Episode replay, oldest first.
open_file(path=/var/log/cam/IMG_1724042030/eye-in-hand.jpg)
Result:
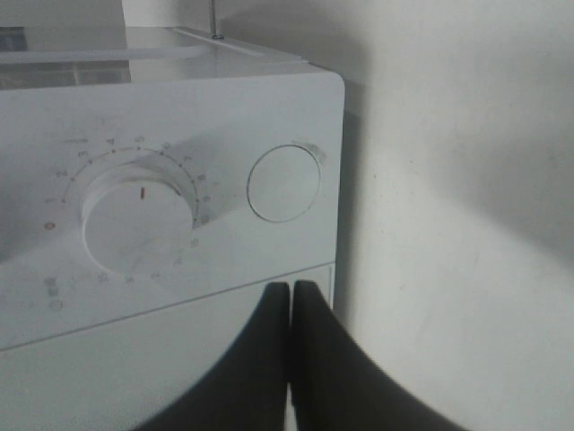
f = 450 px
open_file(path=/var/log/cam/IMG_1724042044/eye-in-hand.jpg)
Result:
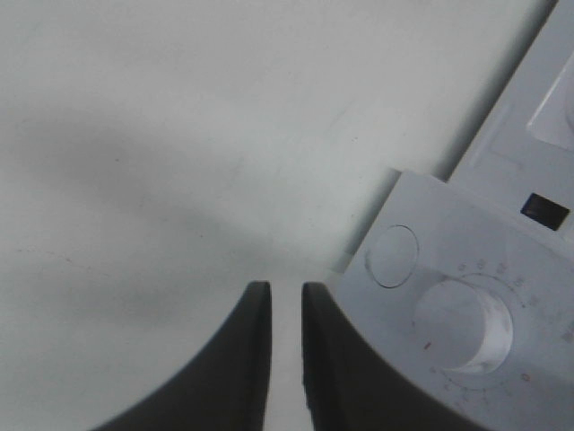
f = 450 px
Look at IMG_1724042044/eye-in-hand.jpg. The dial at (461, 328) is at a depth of 7.1 inches.
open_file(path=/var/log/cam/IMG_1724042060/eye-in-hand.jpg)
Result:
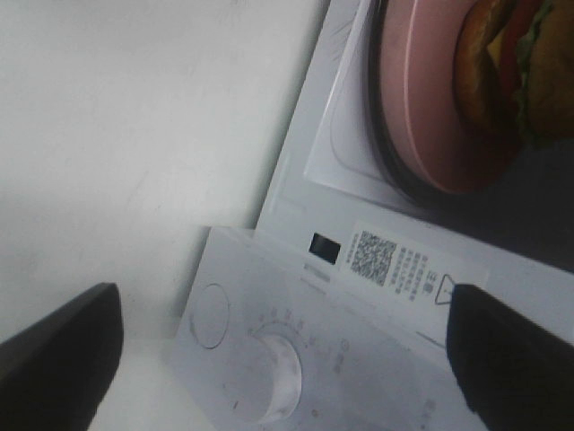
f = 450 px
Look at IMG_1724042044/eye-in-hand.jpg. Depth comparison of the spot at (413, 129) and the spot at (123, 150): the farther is the spot at (413, 129).
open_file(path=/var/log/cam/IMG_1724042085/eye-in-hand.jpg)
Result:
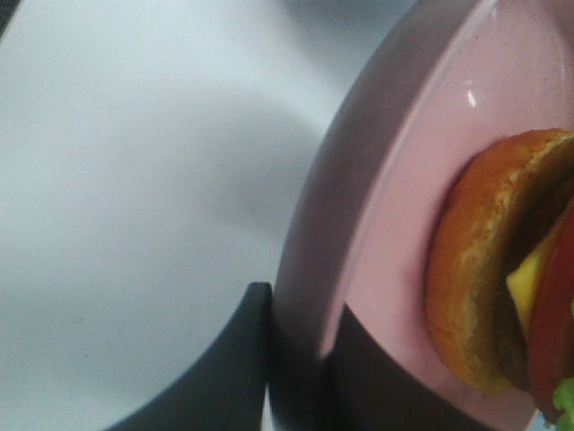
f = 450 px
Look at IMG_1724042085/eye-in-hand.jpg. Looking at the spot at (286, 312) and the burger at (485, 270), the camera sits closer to the spot at (286, 312).
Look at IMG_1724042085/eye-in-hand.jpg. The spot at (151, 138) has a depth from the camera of 10.2 inches.
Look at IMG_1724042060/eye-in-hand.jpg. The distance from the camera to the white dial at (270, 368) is 7.8 inches.
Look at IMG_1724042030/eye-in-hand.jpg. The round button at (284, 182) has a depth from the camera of 7.6 inches.
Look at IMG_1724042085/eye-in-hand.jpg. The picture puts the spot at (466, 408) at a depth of 6.7 inches.
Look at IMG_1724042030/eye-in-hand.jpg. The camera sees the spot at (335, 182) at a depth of 8.1 inches.
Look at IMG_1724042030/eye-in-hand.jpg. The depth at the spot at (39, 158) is 5.9 inches.
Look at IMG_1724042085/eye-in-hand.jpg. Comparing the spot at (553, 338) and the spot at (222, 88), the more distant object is the spot at (222, 88).
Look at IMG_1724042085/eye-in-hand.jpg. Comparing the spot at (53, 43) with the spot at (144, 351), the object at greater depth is the spot at (144, 351).
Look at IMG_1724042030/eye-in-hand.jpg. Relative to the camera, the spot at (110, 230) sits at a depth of 6.0 inches.
